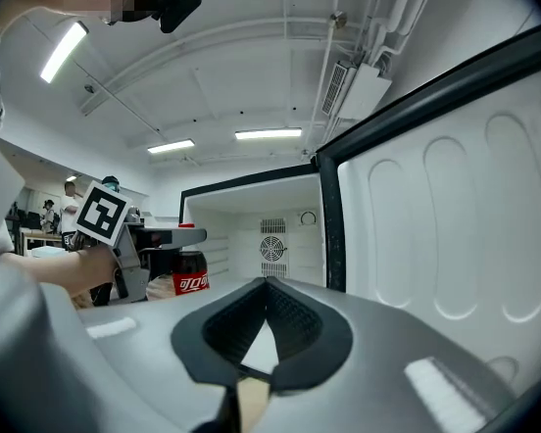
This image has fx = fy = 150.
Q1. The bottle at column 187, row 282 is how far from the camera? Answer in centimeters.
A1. About 22.4 cm

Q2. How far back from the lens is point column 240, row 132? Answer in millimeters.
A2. About 2435 mm

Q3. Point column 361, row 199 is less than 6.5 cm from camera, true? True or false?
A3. False

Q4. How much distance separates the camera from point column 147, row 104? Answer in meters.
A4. About 1.908 m

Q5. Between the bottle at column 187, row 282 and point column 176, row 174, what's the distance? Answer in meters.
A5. About 5.082 m

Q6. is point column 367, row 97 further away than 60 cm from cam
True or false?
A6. True

